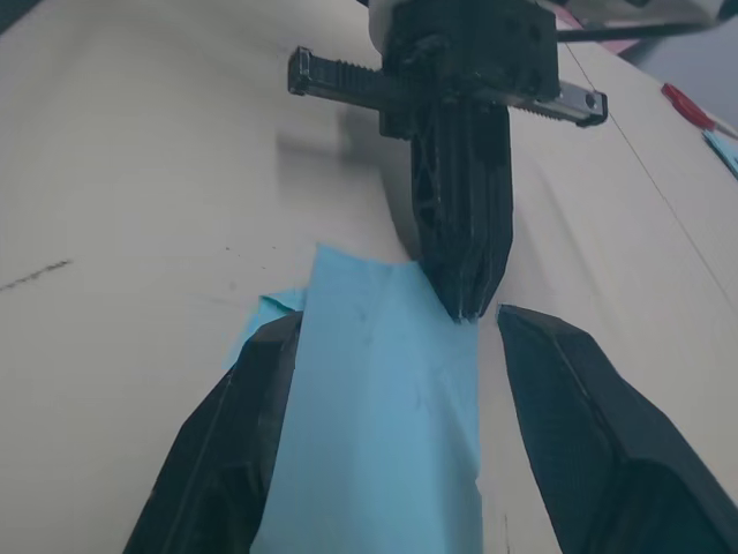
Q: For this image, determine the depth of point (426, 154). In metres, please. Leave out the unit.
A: 0.151
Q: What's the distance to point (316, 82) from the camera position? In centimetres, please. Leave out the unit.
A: 13.9
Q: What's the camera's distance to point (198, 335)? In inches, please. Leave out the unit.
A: 4.3
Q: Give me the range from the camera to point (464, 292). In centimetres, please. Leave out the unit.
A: 14.7
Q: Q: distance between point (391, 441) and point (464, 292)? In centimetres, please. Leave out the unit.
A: 5.5
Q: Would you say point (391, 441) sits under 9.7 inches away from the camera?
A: yes
